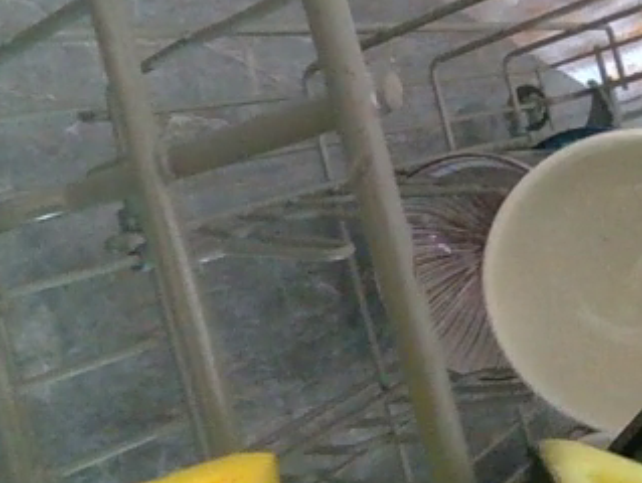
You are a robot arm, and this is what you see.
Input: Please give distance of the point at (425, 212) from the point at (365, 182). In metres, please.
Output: About 0.386 m apart.
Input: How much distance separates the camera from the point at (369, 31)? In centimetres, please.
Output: It's roughly 48.6 cm from the lens.
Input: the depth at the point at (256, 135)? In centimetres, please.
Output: About 9.9 cm from the camera.
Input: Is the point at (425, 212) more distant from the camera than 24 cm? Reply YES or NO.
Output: YES
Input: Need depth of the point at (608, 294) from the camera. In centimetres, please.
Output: 30.6 cm or so.
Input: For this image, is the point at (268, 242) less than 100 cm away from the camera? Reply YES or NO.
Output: YES
